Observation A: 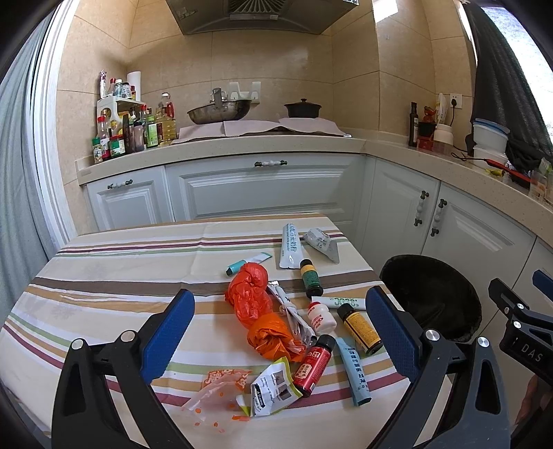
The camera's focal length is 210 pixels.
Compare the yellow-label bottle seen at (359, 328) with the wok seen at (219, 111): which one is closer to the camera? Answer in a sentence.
Of the yellow-label bottle seen at (359, 328) and the wok seen at (219, 111), the lower depth value goes to the yellow-label bottle.
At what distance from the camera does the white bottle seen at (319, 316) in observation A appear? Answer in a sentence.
The depth of the white bottle seen at (319, 316) in observation A is 0.220 m.
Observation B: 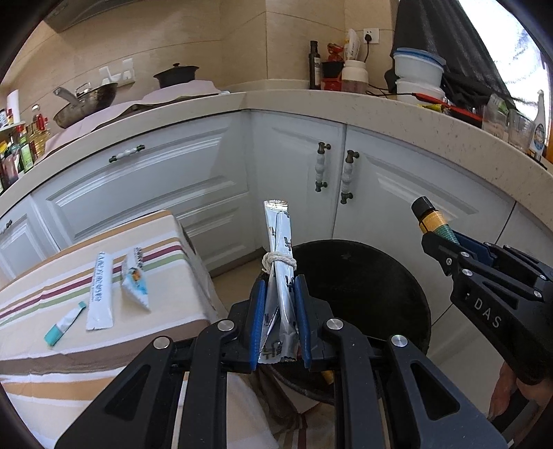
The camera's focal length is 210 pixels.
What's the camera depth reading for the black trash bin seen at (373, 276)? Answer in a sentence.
From where the picture was taken, the black trash bin seen at (373, 276) is about 0.359 m away.
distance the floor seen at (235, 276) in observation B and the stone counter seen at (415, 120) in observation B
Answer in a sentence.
The distance from the floor seen at (235, 276) in observation B to the stone counter seen at (415, 120) in observation B is 0.947 m.
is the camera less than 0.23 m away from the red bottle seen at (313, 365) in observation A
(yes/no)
Yes.
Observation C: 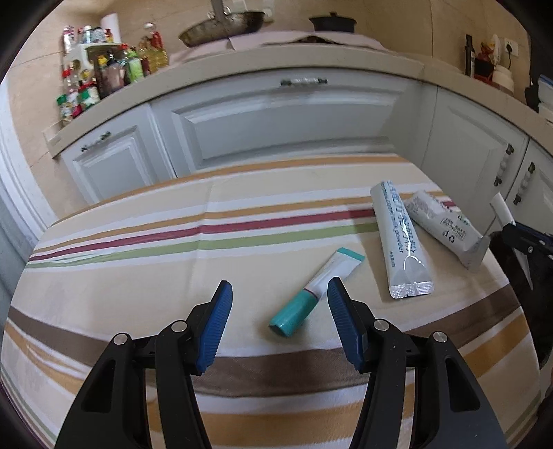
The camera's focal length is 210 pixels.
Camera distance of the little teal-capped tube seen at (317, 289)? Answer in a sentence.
The distance between the camera and the little teal-capped tube seen at (317, 289) comes out to 0.130 m.
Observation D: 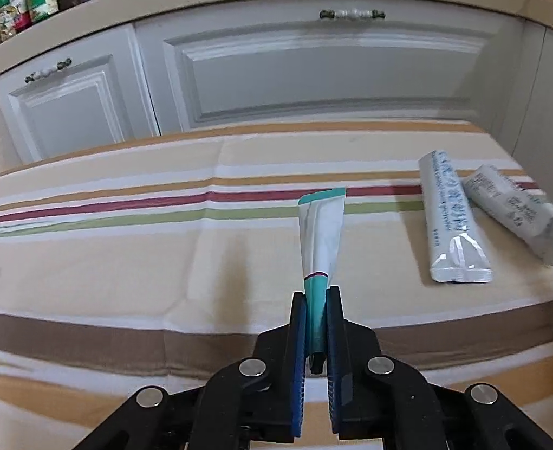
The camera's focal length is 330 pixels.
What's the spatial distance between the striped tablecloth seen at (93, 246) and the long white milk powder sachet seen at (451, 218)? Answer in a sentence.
The real-world distance between the striped tablecloth seen at (93, 246) and the long white milk powder sachet seen at (451, 218) is approximately 0.262 m.
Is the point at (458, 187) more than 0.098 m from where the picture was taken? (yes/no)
Yes.
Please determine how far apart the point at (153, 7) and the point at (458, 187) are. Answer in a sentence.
Going straight from the point at (153, 7) to the point at (458, 187) covers 0.550 m.
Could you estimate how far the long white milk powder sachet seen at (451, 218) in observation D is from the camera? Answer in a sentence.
The camera sees the long white milk powder sachet seen at (451, 218) in observation D at a depth of 0.196 m.
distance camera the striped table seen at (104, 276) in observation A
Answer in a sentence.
The striped table seen at (104, 276) in observation A is at a depth of 0.291 m.
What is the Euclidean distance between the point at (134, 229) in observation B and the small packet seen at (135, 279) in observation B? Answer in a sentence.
The distance of the point at (134, 229) in observation B from the small packet seen at (135, 279) in observation B is about 0.166 m.
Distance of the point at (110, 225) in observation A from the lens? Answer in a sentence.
Seen from the camera, the point at (110, 225) in observation A lies at a depth of 0.691 m.
